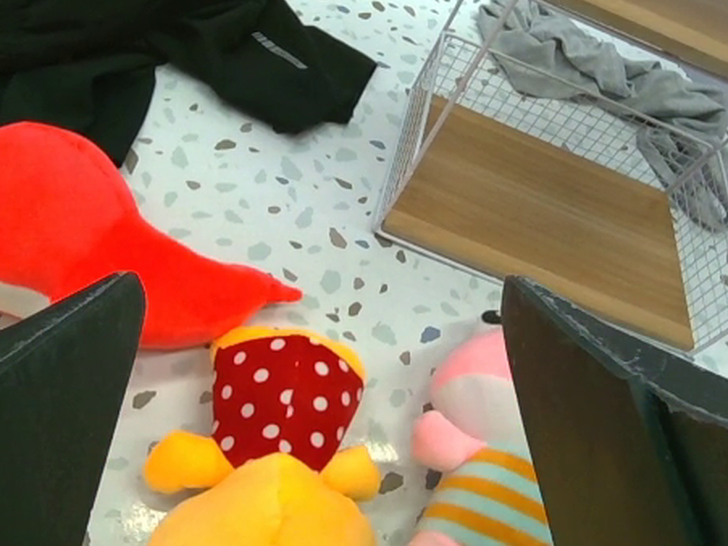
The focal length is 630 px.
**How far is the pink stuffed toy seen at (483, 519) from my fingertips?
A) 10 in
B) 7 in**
A

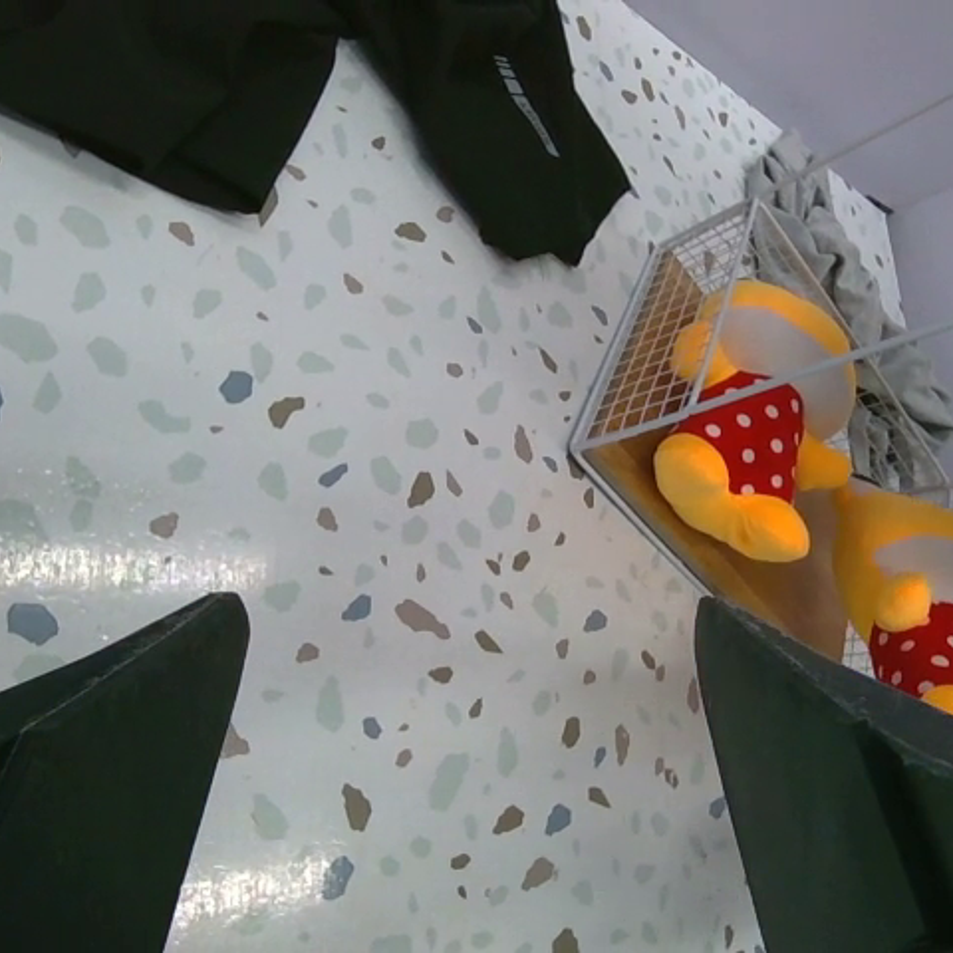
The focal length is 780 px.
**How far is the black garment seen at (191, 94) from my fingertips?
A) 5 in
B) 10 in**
B

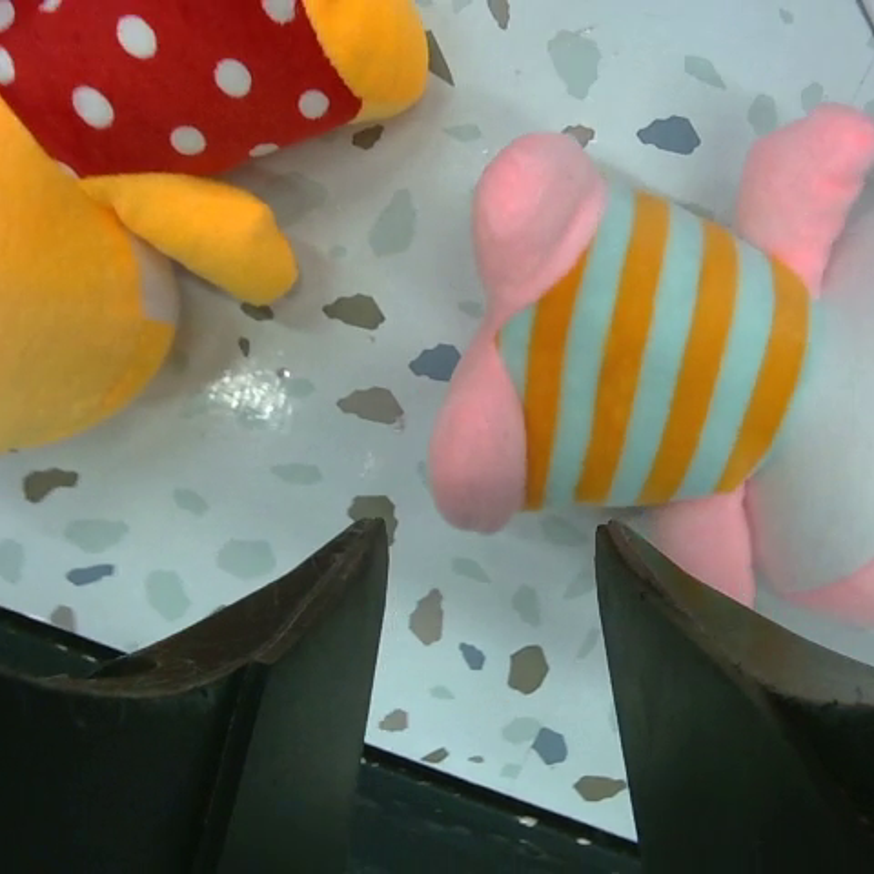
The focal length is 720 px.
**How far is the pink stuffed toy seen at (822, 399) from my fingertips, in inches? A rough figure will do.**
3 in

